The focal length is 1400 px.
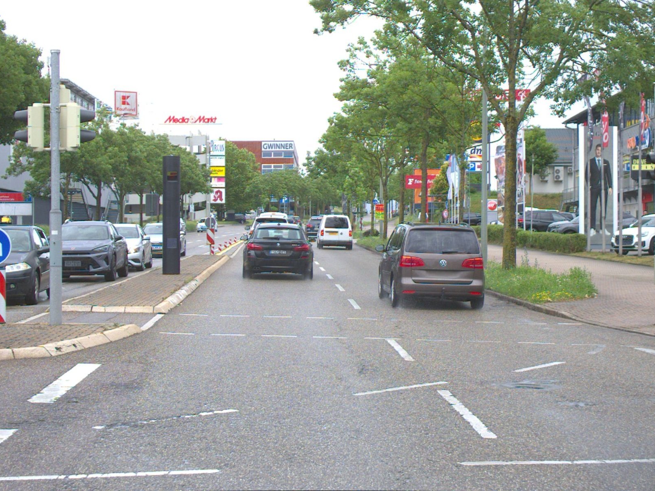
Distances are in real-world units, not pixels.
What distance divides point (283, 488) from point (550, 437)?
9.38 ft

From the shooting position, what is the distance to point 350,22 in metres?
35.2

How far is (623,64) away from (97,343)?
2192 centimetres

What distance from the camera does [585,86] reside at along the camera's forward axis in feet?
103

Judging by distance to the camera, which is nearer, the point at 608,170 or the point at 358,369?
the point at 358,369

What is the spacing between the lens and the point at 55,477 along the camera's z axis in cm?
839

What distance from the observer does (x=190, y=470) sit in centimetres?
868

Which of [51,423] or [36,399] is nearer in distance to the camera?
[51,423]

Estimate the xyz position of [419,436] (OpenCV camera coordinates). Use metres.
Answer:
(0.67, 1.37, 10.17)

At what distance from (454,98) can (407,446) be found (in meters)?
43.7

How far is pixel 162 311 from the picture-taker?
23081 millimetres

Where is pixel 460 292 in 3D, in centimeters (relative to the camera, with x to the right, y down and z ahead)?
(239, 84, 2527)

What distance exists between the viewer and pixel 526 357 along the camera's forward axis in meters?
16.8

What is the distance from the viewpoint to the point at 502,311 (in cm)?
2579

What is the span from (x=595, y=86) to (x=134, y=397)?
69.2 feet

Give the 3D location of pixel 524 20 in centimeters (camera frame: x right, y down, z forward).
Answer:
(483, -549, 3452)

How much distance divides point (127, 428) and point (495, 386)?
14.9 ft

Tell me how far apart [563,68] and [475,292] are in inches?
308

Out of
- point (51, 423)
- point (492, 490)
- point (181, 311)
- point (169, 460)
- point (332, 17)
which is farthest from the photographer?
point (332, 17)

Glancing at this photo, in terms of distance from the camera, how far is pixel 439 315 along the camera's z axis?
2425cm

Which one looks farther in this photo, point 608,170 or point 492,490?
point 608,170

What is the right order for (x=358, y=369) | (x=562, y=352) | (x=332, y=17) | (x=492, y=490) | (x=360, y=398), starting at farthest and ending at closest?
(x=332, y=17) > (x=562, y=352) > (x=358, y=369) > (x=360, y=398) > (x=492, y=490)

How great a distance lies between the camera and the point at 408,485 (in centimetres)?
823
